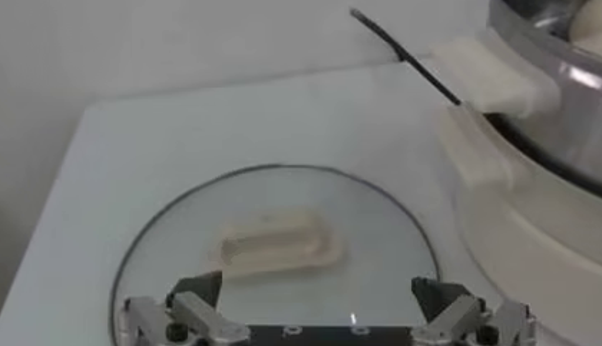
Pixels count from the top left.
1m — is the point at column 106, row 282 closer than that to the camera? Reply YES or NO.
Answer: YES.
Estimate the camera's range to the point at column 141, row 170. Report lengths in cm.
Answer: 52.3cm from the camera.
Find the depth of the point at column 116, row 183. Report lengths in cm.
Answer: Roughly 51.2cm from the viewpoint.
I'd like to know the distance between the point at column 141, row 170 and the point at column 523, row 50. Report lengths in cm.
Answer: Roughly 40.0cm.
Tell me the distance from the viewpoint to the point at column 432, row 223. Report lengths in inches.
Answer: The point at column 432, row 223 sits about 17.8in away.
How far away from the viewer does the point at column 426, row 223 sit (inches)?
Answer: Around 17.8in.
